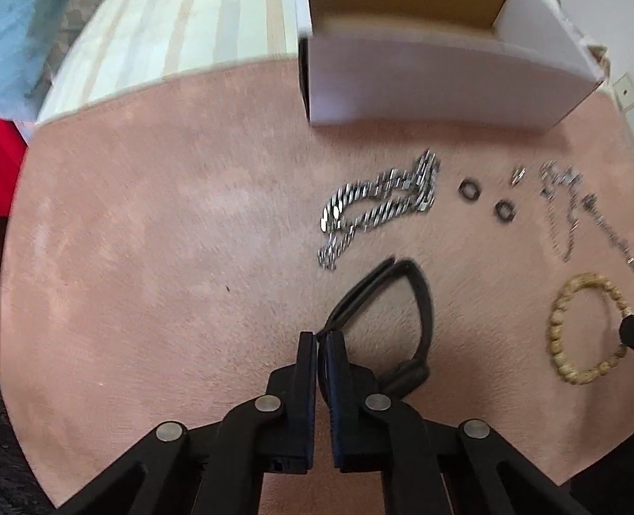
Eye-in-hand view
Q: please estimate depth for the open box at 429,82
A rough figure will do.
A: approximately 14 cm
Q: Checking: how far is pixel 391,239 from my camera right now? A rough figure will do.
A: approximately 17 cm
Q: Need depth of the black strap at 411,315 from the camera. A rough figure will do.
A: approximately 16 cm
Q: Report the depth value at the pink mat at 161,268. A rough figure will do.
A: approximately 16 cm
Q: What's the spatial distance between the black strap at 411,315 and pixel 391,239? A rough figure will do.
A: approximately 4 cm
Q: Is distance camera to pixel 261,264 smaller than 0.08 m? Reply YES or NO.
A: NO
